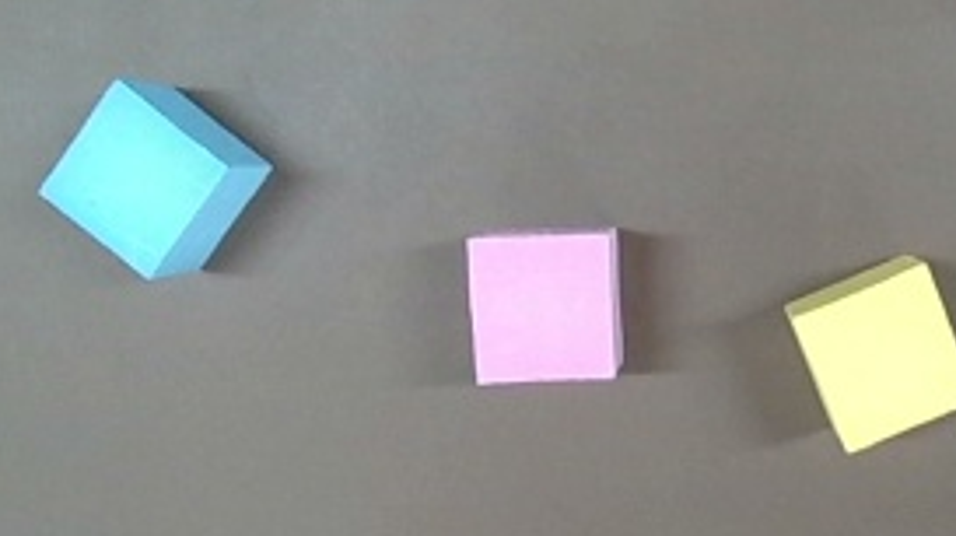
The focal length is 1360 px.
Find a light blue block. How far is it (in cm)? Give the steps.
Location: (155, 180)
Opposite edges: (84, 127), (227, 234)
Size in the image = sqrt((227 - 84)**2 + (234 - 127)**2) = 179 px
True size ~ 7.4 cm
Depth = focal length * true size / size in the image = 1360 * 7.4 / 179 = 56.2 cm
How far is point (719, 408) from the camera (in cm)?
63.6
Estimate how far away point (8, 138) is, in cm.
62.7
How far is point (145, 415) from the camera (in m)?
0.648
